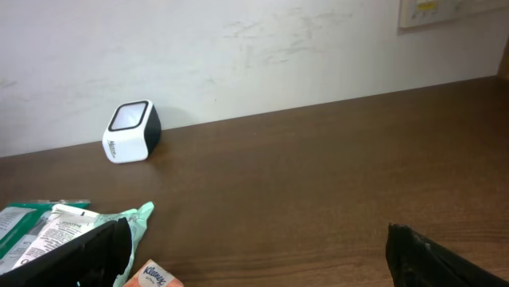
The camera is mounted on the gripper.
To get the packet seen at column 24, row 216 centred in the shot as soon as possible, should the camera turn left or right? left
If the image were flipped vertically, which would be further left, the light green pouch seen at column 137, row 215 or the packet seen at column 24, row 216? the packet
